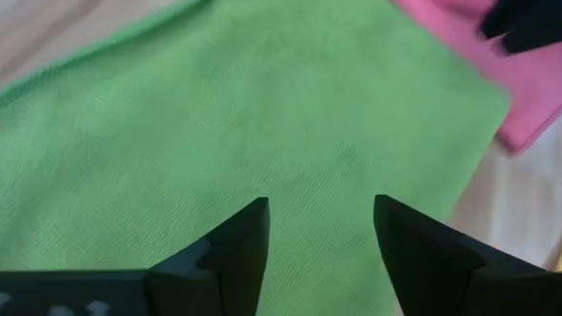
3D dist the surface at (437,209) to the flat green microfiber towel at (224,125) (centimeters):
12.7
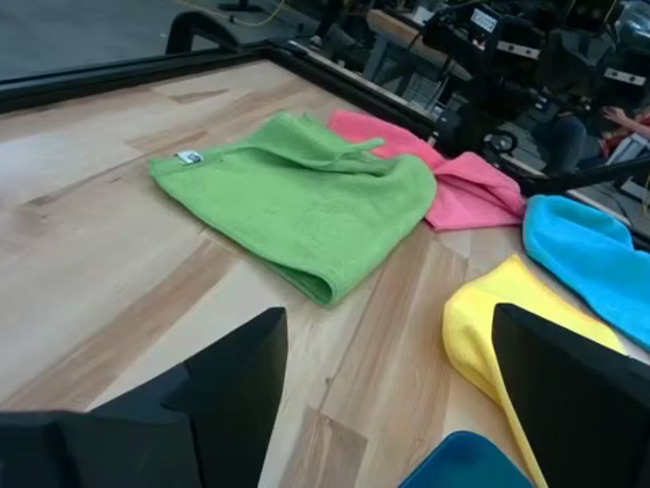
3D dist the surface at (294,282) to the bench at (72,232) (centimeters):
14.3
